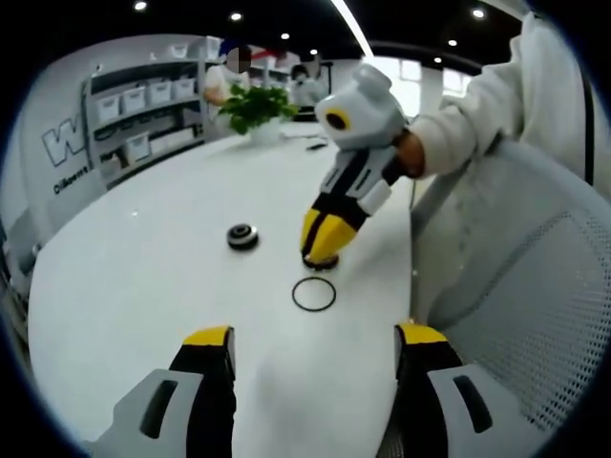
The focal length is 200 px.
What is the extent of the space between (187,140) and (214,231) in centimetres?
260.5

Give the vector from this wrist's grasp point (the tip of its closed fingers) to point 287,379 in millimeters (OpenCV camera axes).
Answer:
(-21, 54, 12)

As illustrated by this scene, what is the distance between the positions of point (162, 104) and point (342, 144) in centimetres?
231.8

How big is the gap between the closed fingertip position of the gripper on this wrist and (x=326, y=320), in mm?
62

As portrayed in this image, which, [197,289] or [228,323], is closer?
[228,323]

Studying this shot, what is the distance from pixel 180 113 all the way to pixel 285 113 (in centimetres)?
244.1

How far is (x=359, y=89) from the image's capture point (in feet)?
0.478

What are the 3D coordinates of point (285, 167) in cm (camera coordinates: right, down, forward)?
(-6.9, -18.4, 53.8)

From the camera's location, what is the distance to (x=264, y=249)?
255 mm

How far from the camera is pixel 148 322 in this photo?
152 millimetres

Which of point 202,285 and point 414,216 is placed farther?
point 414,216

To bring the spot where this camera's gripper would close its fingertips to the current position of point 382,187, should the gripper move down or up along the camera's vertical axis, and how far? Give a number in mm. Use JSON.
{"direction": "up", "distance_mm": 100}

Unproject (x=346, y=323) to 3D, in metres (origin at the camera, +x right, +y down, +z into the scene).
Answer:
(0.032, 0.082, 0.170)

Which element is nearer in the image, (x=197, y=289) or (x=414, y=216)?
(x=197, y=289)

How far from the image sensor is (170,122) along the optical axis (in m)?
1.991

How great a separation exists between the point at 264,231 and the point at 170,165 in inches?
32.04

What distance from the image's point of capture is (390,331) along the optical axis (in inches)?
6.26

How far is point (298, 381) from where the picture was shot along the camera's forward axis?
0.414ft

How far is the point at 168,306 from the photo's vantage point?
6.86 inches

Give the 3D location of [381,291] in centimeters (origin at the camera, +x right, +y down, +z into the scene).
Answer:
(7.4, 6.0, 19.7)

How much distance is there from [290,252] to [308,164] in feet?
1.228

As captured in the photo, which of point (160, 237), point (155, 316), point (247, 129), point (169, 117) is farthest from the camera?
point (169, 117)

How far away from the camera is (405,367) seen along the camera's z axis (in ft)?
0.226

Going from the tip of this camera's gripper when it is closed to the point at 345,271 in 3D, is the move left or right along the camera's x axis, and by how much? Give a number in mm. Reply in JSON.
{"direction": "right", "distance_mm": 35}

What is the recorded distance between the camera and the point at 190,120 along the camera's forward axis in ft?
7.283

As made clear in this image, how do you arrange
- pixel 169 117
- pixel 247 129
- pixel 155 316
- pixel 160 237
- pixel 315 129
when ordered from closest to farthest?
pixel 155 316 < pixel 160 237 < pixel 247 129 < pixel 315 129 < pixel 169 117

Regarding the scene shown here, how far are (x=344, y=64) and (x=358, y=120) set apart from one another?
5680 mm
